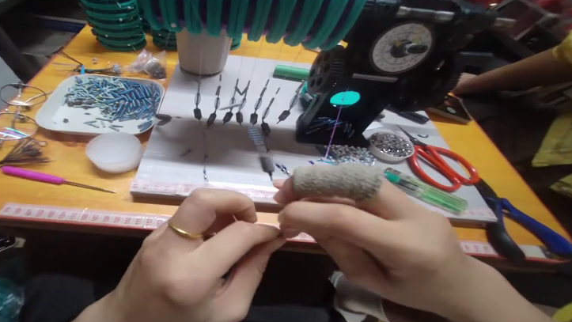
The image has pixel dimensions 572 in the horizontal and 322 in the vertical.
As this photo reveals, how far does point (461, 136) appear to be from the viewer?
47.5 centimetres

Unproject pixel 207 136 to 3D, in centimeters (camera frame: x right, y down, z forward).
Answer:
(-9.0, -3.8, 28.2)

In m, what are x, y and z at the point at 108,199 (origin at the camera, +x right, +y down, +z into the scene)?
(-0.176, 0.053, 0.218)

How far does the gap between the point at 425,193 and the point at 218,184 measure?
0.741 ft

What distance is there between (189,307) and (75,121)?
300 mm

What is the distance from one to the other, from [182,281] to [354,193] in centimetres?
9.3

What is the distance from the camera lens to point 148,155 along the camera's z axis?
0.799 feet

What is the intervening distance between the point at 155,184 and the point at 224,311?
0.501 feet

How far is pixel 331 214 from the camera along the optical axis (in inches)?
4.66

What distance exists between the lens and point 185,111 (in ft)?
1.00

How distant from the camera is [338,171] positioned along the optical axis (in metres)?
0.13

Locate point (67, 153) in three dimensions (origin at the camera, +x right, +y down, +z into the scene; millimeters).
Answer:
(-239, -11, 228)

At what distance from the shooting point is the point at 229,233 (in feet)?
0.42

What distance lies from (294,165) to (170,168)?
0.449ft

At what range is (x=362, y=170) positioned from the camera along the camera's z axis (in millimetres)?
129

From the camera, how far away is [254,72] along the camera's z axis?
15.50 inches

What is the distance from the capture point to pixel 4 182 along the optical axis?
19.2cm

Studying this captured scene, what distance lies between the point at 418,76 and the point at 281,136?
0.15 m
